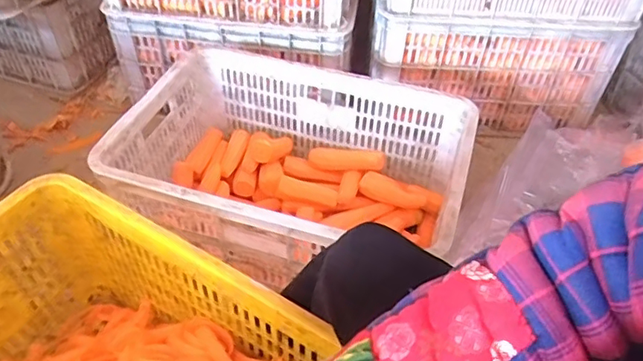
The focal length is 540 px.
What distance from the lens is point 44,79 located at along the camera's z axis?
133.4 cm

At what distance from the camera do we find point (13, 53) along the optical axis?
1304 millimetres

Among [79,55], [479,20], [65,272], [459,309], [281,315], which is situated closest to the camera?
[459,309]

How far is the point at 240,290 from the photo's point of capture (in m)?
0.635

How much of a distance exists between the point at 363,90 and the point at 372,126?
0.076 m

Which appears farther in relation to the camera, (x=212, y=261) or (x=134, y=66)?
(x=134, y=66)

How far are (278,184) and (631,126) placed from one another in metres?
0.760

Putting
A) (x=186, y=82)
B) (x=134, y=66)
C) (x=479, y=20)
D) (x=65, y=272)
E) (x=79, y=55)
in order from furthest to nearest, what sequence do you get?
(x=79, y=55) → (x=134, y=66) → (x=479, y=20) → (x=186, y=82) → (x=65, y=272)

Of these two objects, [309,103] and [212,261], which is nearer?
[212,261]

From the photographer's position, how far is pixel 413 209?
3.259 feet

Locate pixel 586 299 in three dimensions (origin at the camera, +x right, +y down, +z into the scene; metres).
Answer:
(0.134, 0.060, 0.272)

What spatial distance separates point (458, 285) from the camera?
0.989ft

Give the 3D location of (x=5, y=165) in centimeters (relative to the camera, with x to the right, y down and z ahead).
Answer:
(-63.2, -3.1, 107.7)

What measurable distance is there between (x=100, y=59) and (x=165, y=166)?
0.558 meters

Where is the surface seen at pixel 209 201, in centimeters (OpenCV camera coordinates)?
(-15.3, 2.9, 73.5)

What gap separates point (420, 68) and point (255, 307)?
0.699 metres

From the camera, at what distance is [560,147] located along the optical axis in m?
1.053

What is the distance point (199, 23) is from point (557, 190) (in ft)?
2.485

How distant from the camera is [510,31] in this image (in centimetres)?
107.2

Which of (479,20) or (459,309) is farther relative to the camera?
(479,20)

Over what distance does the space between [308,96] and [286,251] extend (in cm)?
34.1

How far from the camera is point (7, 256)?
2.382ft

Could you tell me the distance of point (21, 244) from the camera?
73.4cm
